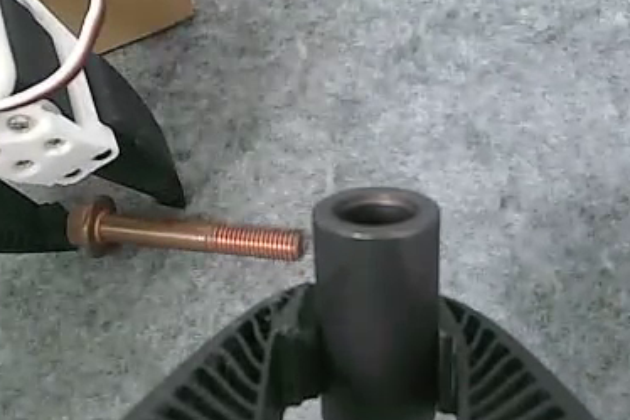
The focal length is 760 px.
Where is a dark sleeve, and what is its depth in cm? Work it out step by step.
Location: (376, 287)
Opposite edges: (315, 317), (438, 317)
Apparent span = 438 − 315 = 123 px
True span ≈ 2.0 cm
Depth = focal length × true span / apparent span = 760 × 2.0 / 123 = 12.4 cm
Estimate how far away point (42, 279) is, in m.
0.254
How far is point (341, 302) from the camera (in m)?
0.119
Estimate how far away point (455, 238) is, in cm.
24.6
